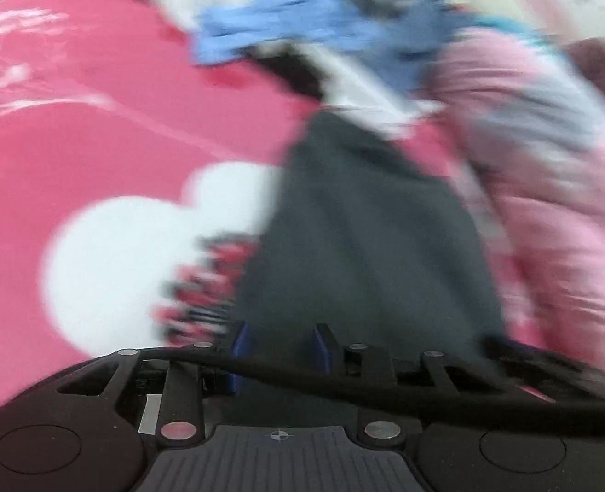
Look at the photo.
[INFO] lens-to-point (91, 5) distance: 23.1 cm.
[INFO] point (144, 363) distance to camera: 8.8 cm.
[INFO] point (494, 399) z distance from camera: 6.3 cm.
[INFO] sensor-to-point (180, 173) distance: 21.9 cm.
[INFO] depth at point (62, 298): 14.3 cm.
